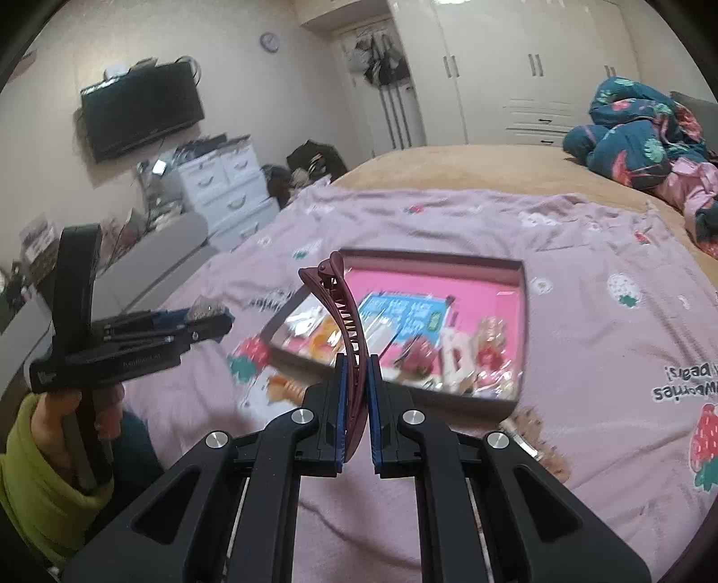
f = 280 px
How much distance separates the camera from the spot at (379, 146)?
~123.3 inches

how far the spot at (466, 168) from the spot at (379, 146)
~102.7 inches

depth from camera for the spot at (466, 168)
~36.5 inches

